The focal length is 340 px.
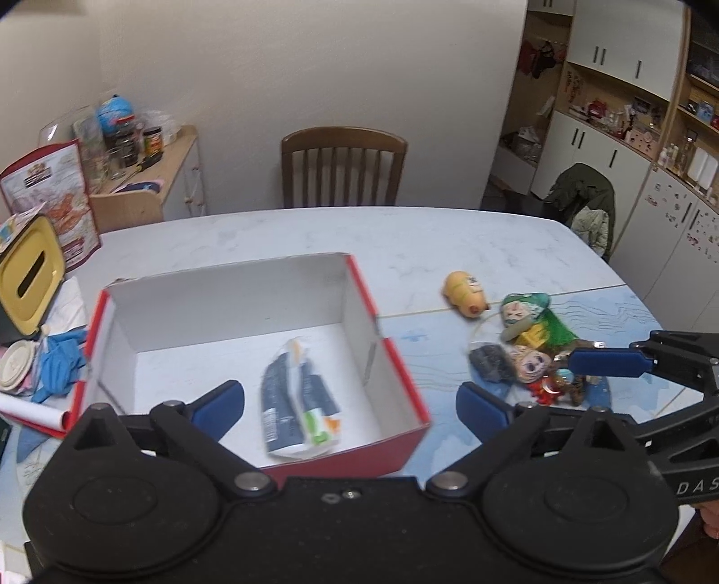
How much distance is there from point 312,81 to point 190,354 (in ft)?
3.379

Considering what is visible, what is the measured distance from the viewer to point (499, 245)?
2.041ft

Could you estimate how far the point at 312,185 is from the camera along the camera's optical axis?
46.17 inches

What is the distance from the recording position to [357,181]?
3.961 ft

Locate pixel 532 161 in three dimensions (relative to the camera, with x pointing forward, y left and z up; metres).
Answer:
(2.415, -1.555, 1.264)

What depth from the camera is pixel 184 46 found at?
2.413 ft

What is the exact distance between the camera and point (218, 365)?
0.360m

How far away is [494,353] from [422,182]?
116.8 cm

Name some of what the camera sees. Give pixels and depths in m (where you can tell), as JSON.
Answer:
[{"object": "yellow-lidded grey container", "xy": [29, 279]}, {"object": "yellow toy", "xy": [465, 294], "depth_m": 0.441}, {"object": "side shelf", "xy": [132, 210], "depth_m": 0.544}, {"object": "red box", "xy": [400, 370], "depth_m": 0.260}, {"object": "wooden chair", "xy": [343, 165], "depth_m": 1.164}]

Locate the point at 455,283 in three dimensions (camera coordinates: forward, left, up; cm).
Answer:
(45.5, -14.3, 3.2)

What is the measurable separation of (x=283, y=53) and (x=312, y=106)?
0.230 metres

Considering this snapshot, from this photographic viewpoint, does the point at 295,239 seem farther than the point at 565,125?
No

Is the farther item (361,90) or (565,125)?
(565,125)

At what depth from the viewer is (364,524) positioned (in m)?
0.048

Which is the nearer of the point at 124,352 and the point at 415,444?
the point at 415,444

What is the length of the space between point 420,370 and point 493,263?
299mm

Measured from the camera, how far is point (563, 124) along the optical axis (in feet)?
6.404

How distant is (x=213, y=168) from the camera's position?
3.570ft
